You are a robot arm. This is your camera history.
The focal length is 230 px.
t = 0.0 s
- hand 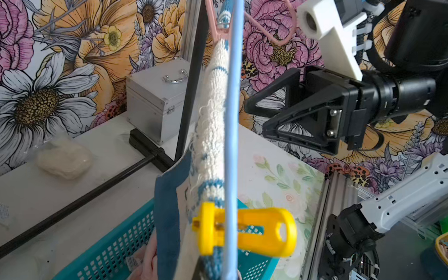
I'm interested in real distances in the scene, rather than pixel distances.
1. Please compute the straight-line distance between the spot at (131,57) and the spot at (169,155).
About 0.321m
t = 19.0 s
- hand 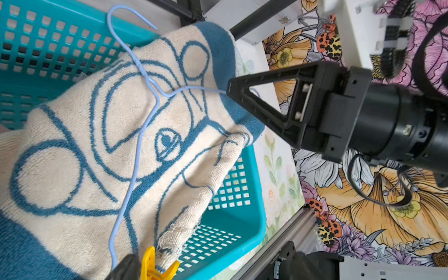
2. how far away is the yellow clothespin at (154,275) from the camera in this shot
About 0.187m
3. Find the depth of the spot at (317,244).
About 0.734m
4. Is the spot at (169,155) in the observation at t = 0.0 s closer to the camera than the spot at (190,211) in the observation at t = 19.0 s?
No
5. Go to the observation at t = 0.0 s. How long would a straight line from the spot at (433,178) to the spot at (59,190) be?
About 0.806m
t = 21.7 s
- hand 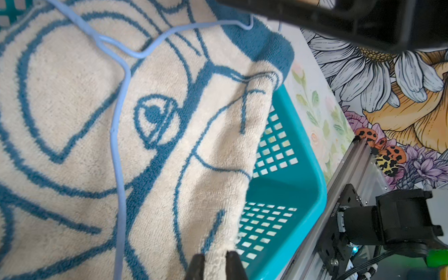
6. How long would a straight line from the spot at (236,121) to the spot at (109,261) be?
About 0.135m
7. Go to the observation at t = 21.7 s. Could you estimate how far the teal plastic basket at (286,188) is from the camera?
About 0.275m
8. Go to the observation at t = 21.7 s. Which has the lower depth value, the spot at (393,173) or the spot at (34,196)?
The spot at (34,196)
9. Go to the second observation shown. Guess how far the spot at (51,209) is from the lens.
About 0.148m
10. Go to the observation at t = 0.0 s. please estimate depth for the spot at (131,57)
About 0.720m
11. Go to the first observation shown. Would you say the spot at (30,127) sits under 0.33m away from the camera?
No
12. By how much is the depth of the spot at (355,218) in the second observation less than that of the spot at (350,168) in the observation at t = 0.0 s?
0.132m
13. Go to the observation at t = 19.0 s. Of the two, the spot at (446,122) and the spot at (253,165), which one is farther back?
The spot at (253,165)
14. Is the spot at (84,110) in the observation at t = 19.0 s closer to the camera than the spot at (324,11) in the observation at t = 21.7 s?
No
